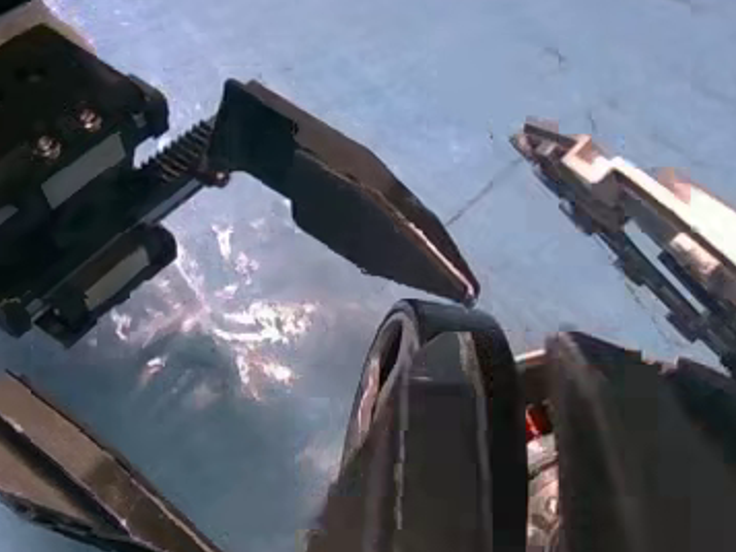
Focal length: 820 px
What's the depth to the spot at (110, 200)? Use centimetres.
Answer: Its depth is about 18.3cm.
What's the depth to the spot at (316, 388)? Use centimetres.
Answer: Its depth is about 24.1cm.
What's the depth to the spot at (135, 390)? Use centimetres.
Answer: Its depth is about 25.1cm.
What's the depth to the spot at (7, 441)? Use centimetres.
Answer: Its depth is about 13.8cm.
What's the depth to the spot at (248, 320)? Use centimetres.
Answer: Its depth is about 26.2cm.
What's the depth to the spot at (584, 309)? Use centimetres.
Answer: Its depth is about 24.0cm.
